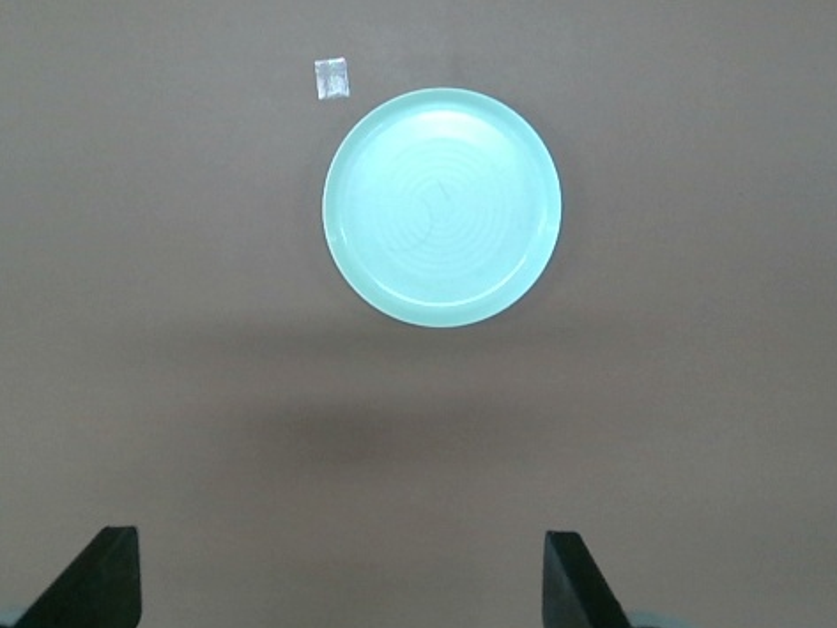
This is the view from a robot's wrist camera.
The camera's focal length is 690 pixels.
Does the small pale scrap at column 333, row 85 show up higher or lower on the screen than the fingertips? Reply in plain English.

The small pale scrap at column 333, row 85 is higher in the picture.

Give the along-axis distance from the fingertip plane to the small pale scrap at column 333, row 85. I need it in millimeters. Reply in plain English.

The forward distance from the fingertips along the gripper's pointing direction to the small pale scrap at column 333, row 85 is 386 millimeters.

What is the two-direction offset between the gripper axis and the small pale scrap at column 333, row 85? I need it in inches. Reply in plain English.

To center the small pale scrap at column 333, row 85 on the tool axis, the gripper moves 1.3 inches to the left and 7.3 inches up.

